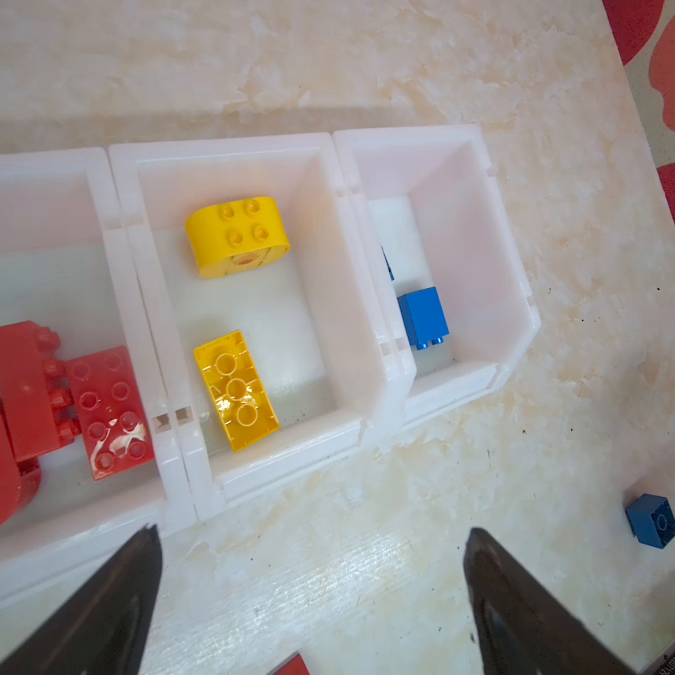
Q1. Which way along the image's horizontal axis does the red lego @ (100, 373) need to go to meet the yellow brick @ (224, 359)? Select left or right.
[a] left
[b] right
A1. [b]

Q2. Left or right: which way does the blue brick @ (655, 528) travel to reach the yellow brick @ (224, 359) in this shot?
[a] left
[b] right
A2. [a]

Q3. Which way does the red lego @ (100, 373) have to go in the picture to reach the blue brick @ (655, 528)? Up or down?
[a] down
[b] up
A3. [a]

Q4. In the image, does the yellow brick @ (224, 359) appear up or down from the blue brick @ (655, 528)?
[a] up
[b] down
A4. [a]

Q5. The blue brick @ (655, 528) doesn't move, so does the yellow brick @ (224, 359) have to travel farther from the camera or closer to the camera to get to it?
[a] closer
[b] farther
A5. [b]

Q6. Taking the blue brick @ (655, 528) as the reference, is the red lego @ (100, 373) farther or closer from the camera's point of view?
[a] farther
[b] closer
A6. [b]

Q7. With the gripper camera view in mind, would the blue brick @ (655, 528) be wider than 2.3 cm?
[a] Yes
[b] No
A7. [a]

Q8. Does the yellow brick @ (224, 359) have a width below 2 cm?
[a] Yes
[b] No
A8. [b]

